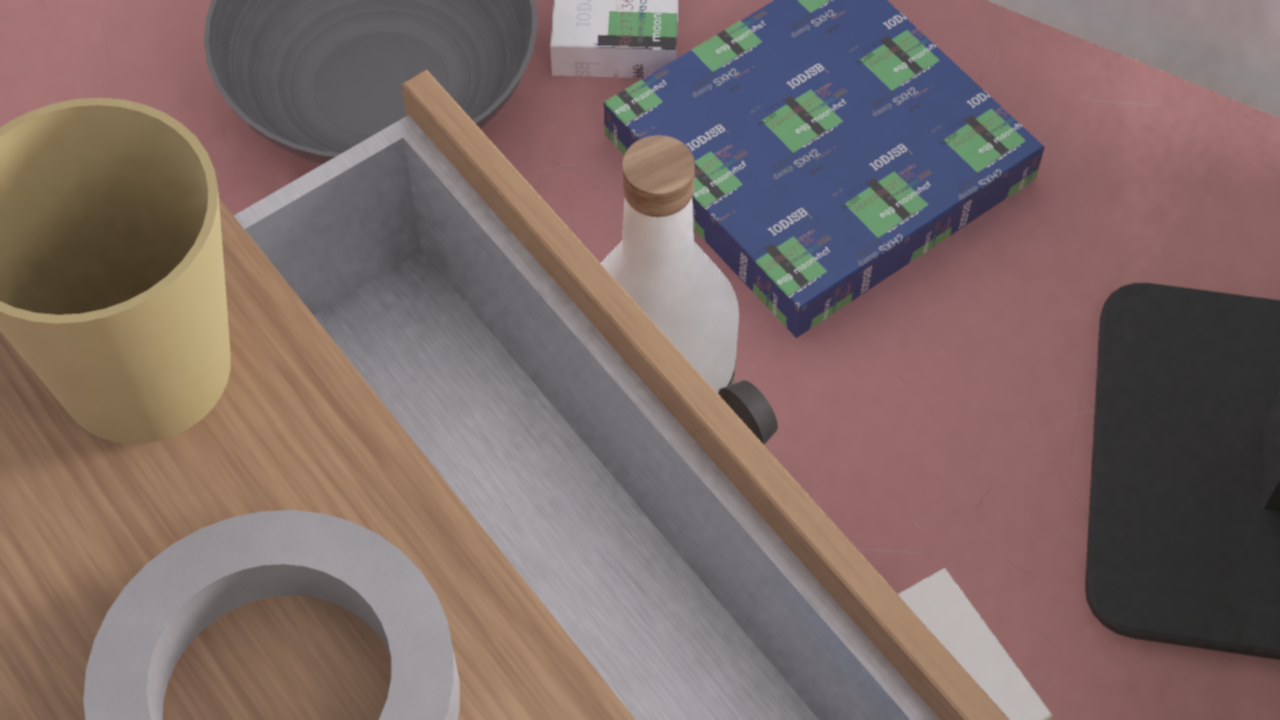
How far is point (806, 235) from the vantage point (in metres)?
1.164

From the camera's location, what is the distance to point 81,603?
0.680 m

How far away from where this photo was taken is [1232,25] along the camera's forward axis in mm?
1244

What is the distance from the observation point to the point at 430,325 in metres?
0.872

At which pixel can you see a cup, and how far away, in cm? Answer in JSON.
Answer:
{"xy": [105, 246], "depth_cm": 71.3}

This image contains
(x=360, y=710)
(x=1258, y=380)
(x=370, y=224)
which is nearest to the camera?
(x=360, y=710)

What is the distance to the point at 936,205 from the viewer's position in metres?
1.174

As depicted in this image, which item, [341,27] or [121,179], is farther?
[341,27]

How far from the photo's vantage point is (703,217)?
46.58 inches

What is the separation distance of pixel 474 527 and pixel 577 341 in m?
0.109

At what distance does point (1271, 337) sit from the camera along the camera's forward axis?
1.155 meters

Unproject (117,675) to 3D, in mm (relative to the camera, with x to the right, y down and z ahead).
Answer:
(-163, 98, 641)

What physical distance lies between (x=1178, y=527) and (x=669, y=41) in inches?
16.38

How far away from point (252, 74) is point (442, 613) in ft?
2.166

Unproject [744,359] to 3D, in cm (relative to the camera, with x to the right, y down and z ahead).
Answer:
(5.9, 0.0, 116.0)

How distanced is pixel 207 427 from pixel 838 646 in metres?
0.232

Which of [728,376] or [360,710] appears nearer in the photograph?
[360,710]

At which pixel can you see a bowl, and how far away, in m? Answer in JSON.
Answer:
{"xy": [360, 63], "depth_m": 1.266}

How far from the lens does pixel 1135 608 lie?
3.509 feet
